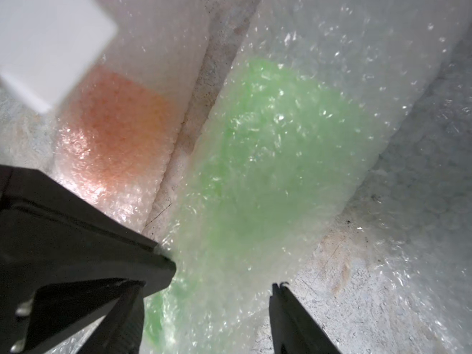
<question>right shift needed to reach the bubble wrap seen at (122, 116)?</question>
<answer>no</answer>
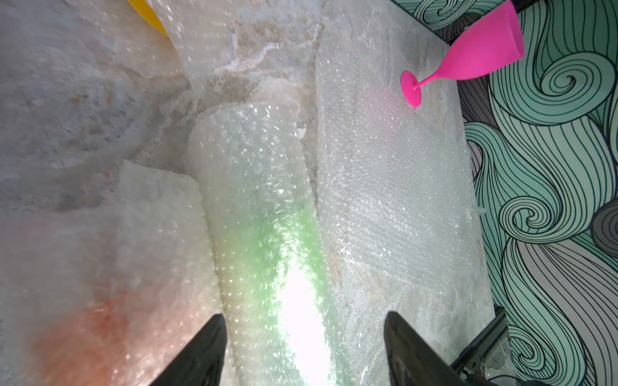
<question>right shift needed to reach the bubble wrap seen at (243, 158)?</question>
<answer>no</answer>
